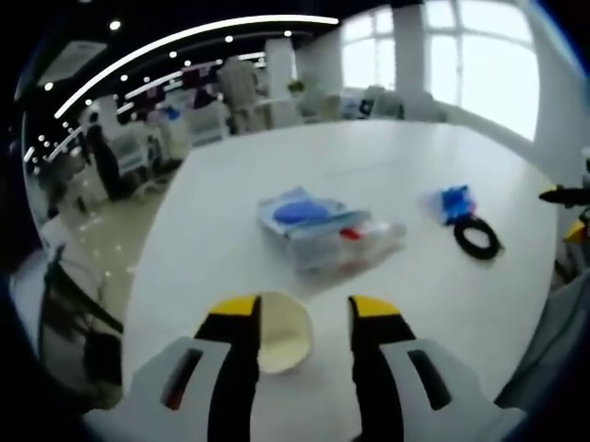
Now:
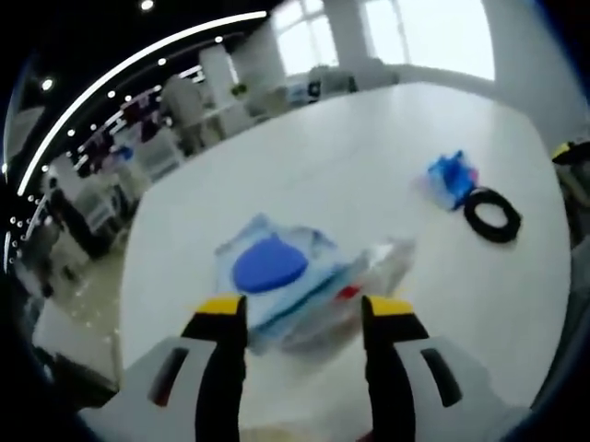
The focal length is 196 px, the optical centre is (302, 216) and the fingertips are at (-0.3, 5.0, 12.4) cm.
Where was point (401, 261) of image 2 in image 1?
[393, 243]
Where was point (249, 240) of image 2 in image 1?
[287, 201]
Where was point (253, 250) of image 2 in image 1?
[291, 204]
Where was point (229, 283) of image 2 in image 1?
[269, 220]
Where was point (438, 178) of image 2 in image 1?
[439, 199]
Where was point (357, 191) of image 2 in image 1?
[376, 193]
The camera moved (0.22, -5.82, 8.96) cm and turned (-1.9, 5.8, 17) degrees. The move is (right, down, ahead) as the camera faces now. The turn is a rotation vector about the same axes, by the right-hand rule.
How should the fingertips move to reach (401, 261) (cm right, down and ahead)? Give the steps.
In image 1: (393, 243)
Lens distortion: too large to triangulate
Estimated depth ≈ 19.8 cm
Right of the camera ≈ 11.2 cm
Down from the camera ≈ 5.1 cm
Offset = (right, down, depth) - fingertips = (11.2, 5.1, 19.8) - (-0.3, 5.0, 12.4) = (11.5, 0.1, 7.4) cm
Between the fingers? no
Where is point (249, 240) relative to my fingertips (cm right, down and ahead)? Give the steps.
In image 1: (287, 201)
Lens distortion: small
Corrected for the turn = (287, 201) rotated by (1.9, -5.8, -17) degrees = (262, 202)
Shift in y = 202 - 240 = -38 px
Pixels from centre = 202 - 216 = -14 px
Depth = (focal length · move down - pixels from centre · move ahead) / shift = (196 · (-5.82) - (-14) · 8.96) / (-38) = (-1140.72 - (-125.44)) / (-38) = -1015.28 / (-38) = 26.7 cm
Right of the camera ≈ -7.5 cm
Down from the camera ≈ 3.4 cm
Offset = (right, down, depth) - fingertips = (-7.5, 3.4, 26.7) - (-0.3, 5.0, 12.4) = (-7.2, -1.6, 14.3) cm
Between the fingers? no
